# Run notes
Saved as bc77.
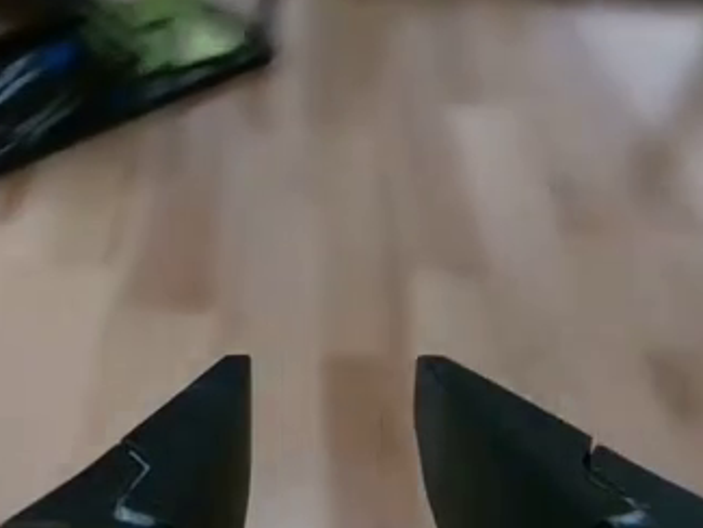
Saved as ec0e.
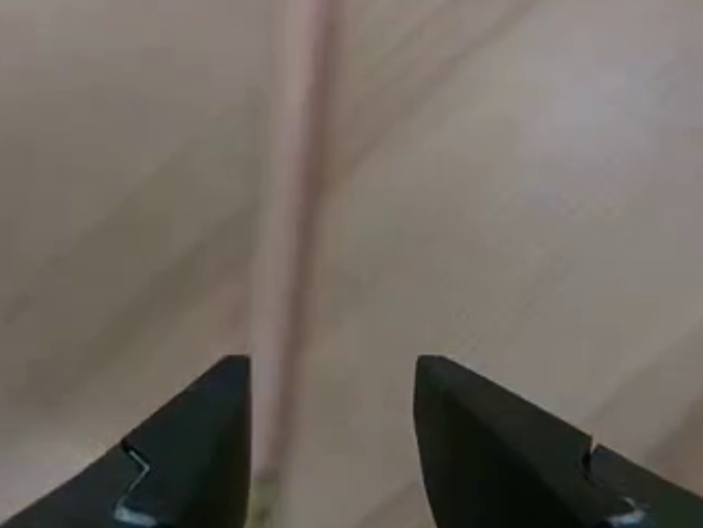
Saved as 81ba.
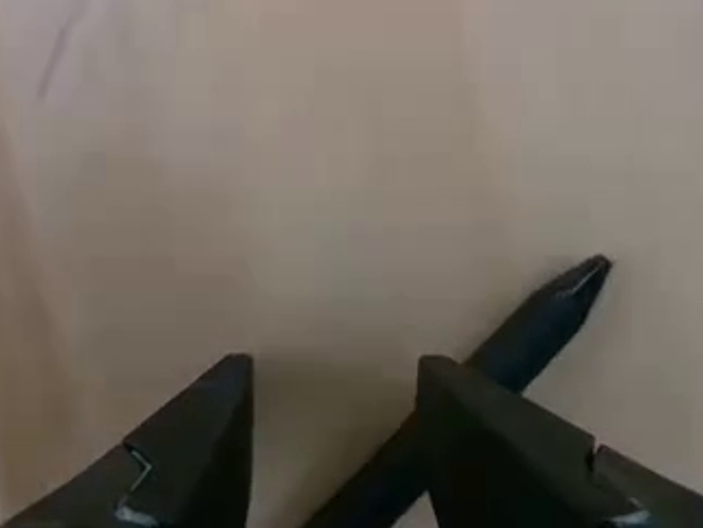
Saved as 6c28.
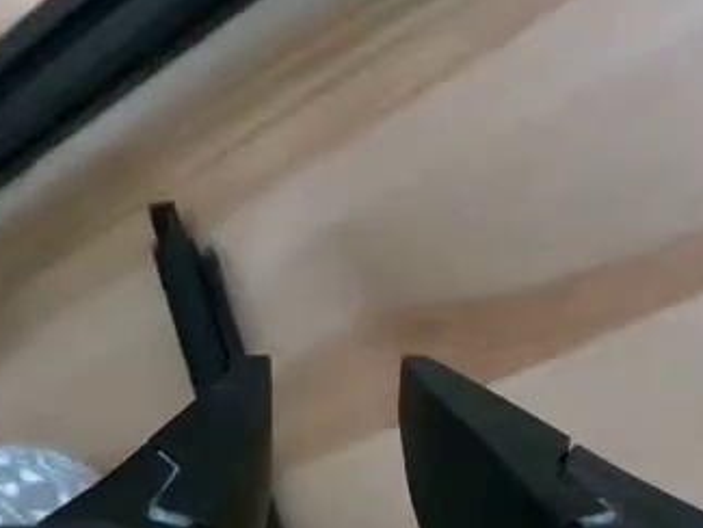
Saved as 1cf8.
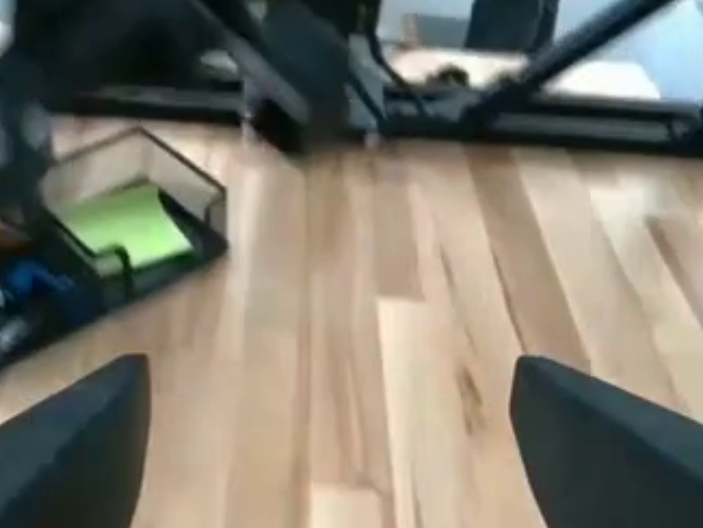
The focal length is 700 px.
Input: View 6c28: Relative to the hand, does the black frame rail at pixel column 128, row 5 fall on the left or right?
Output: Left.
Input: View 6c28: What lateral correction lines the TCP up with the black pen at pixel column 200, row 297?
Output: Left 1.2 inches.
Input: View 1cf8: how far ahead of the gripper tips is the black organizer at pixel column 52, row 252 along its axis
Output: 12.7 inches.
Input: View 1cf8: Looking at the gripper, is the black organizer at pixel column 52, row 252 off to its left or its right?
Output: Left.
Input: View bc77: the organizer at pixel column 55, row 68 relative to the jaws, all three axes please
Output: Left 5.1 inches, up 1.2 inches, forward 11.0 inches.
